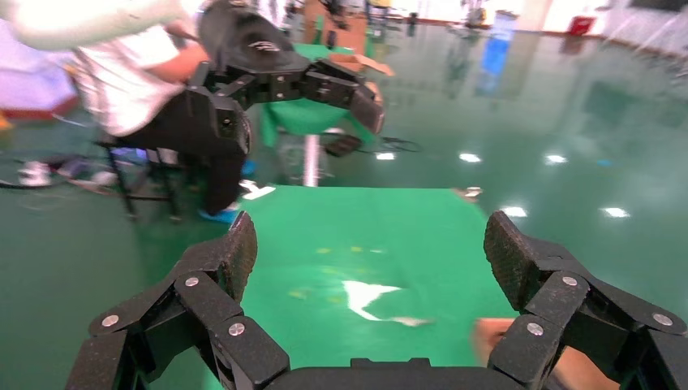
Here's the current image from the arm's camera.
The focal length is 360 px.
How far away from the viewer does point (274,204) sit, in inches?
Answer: Close to 32.7 inches.
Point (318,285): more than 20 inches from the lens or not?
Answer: yes
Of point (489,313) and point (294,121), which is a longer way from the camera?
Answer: It's point (294,121).
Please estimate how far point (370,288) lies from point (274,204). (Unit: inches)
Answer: It's about 12.6 inches.
